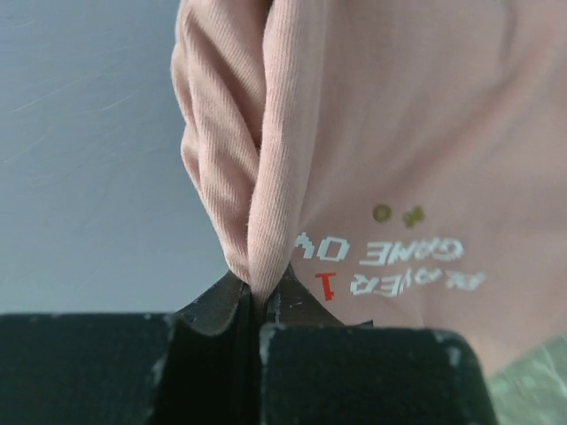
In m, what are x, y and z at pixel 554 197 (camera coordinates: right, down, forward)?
(0.148, -0.010, 0.187)

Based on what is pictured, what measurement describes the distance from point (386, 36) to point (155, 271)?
30.7 centimetres

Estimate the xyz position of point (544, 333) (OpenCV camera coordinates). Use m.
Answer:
(0.161, 0.073, 0.211)

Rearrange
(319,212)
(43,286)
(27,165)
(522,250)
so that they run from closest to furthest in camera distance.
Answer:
(319,212) → (522,250) → (27,165) → (43,286)

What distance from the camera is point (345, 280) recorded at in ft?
0.593

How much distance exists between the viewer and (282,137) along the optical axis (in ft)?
0.352

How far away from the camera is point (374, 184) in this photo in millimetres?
176

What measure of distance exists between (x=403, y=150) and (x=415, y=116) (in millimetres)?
17

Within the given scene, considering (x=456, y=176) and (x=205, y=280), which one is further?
(x=205, y=280)

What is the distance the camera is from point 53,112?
228mm

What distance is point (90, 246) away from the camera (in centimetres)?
29.5

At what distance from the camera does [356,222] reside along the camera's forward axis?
0.586 ft

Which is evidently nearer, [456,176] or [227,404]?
[227,404]

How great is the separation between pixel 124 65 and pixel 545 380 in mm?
358

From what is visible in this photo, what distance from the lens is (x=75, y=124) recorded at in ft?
0.789

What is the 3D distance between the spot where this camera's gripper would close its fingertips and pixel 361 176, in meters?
0.062

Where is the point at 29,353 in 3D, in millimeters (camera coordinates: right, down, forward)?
(-23, 13, 32)

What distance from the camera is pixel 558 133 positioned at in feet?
0.583

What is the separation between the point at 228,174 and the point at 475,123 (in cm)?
13.4

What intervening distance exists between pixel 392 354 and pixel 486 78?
0.182m

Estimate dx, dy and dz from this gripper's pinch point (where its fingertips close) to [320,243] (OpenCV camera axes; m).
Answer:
(0.025, -0.003, 0.025)

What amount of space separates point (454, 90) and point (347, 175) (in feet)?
0.221

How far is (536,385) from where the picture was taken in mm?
232

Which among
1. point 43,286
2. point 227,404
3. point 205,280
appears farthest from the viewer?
point 205,280

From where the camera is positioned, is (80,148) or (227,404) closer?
(227,404)

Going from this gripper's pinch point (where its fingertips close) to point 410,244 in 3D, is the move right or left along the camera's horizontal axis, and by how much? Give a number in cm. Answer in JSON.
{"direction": "right", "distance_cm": 7.5}

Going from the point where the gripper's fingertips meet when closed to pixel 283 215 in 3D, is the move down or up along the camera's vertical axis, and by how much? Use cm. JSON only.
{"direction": "up", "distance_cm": 1.7}
